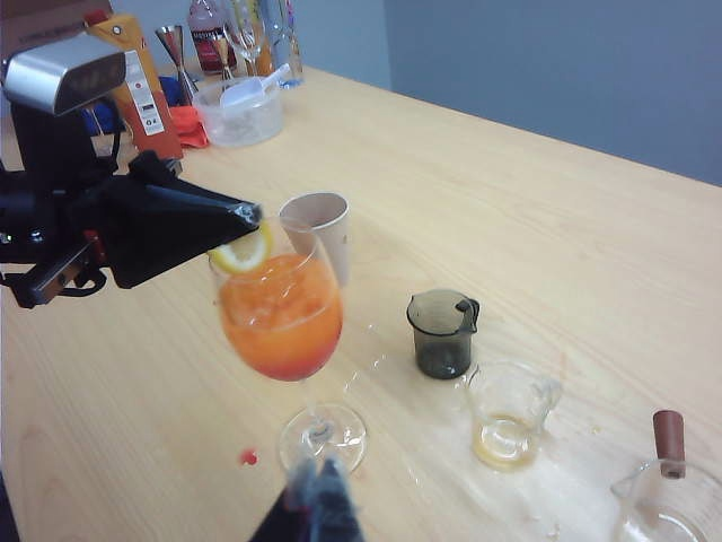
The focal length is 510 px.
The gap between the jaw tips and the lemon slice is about 23.2 centimeters.
